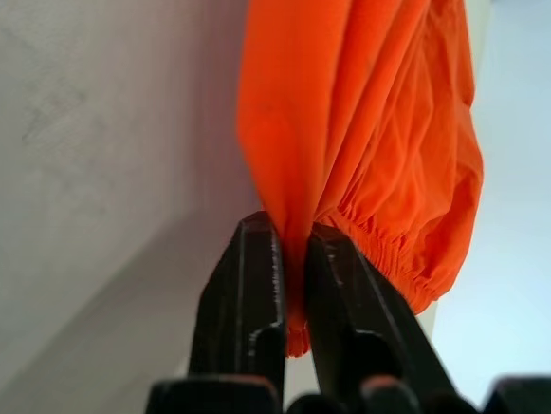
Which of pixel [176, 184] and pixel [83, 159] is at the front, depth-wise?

Pixel [83, 159]

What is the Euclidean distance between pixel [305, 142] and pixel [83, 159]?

~4.7cm

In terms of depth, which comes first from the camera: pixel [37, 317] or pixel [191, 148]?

Pixel [37, 317]

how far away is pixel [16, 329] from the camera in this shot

~7.1cm

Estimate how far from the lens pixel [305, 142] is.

~8.1cm

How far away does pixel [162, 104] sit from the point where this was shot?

~8.9cm

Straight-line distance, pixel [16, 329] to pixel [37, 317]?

~0.4cm

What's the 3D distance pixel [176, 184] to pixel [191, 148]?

~1.0cm

